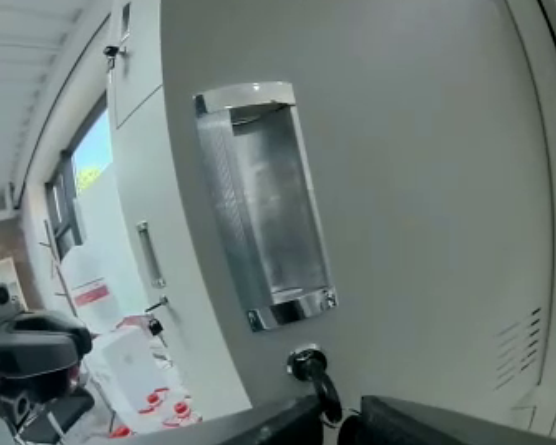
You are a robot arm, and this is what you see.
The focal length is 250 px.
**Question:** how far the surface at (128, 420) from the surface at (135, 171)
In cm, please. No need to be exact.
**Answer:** 143

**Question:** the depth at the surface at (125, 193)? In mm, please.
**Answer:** 434

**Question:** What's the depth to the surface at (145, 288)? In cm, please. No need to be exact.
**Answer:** 44

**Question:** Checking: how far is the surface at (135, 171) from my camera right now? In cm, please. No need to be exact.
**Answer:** 41

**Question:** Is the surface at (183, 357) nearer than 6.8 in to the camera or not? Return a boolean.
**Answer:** false

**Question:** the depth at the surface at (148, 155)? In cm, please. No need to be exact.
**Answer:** 39

